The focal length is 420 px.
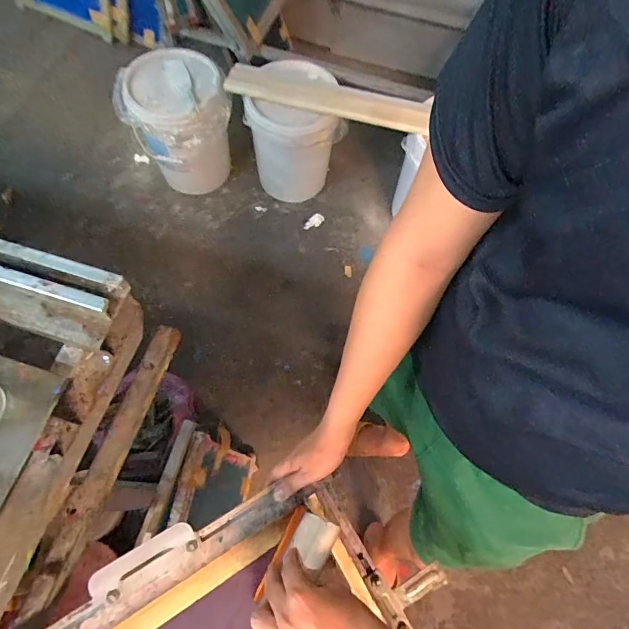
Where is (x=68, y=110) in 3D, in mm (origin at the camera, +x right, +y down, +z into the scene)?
(-761, -631, 1303)

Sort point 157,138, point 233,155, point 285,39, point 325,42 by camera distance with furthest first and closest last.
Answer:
1. point 325,42
2. point 285,39
3. point 233,155
4. point 157,138

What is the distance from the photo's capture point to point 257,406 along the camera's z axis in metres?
1.196

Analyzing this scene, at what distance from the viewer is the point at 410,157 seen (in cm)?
130.6

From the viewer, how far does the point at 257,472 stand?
109.0 cm

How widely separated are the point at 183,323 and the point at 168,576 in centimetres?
89.6

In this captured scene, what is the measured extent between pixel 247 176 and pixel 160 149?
31.1cm

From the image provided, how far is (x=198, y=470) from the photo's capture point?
2.764ft

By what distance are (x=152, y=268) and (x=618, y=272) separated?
1.291 meters

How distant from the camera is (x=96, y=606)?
1.541 feet

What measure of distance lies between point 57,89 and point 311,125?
0.772 metres

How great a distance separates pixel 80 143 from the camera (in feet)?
4.506

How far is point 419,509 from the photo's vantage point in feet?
2.177

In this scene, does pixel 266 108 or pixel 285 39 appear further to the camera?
pixel 285 39

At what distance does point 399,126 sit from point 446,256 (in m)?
0.933

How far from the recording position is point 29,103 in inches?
50.20

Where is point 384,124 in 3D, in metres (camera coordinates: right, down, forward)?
(0.200, -0.546, 1.211)

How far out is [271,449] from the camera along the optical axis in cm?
116.5

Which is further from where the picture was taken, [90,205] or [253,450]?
[90,205]

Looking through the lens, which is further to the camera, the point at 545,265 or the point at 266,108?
the point at 266,108

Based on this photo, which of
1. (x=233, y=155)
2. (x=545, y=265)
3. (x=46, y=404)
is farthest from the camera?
(x=233, y=155)

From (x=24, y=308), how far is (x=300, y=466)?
0.380 m

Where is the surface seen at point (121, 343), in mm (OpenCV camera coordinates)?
(-243, 37, 531)
